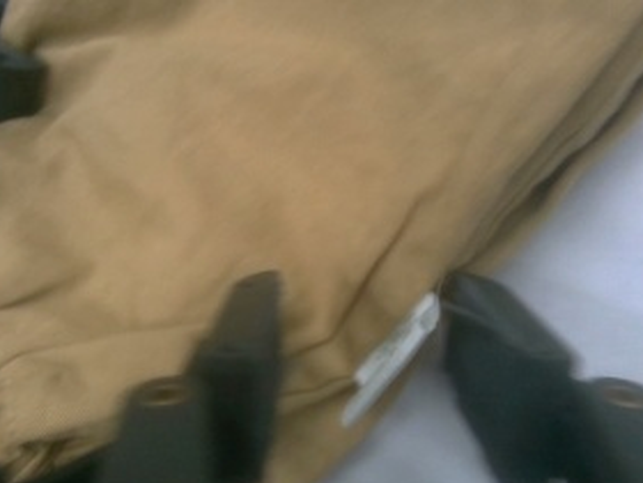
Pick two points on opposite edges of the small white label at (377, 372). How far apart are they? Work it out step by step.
Physical span: about 2.7 cm
Edges: (343, 412), (439, 301)
Span in the image = sqrt((439 - 343)^2 + (412 - 301)^2) = 147 px
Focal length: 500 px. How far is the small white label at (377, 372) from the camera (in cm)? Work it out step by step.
Depth = focal length * physical span / span in the image = 500 * 2.7 / 147 = 9.2 cm
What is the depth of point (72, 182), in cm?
12.6
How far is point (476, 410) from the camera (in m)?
0.084
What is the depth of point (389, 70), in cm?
10.8
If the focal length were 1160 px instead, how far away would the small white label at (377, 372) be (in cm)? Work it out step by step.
Depth = focal length * physical span / span in the image = 1160 * 2.7 / 147 = 21.3 cm
